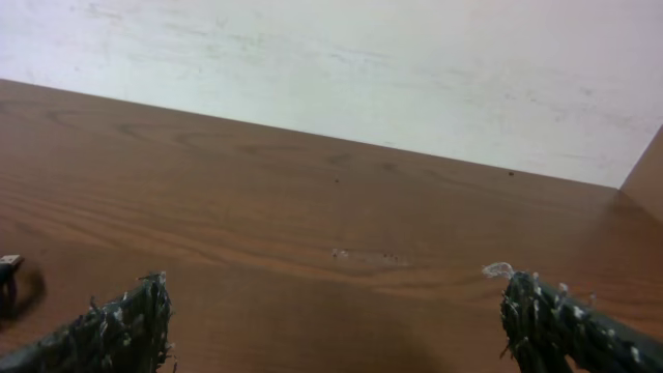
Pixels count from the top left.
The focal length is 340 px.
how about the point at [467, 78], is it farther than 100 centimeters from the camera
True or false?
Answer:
false
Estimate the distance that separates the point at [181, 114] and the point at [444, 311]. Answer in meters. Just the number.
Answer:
0.521
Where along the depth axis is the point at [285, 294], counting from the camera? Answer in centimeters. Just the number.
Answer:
30.2
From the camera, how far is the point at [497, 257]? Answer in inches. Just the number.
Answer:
15.8
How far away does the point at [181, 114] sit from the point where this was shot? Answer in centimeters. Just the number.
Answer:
59.1
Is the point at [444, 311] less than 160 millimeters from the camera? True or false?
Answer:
false
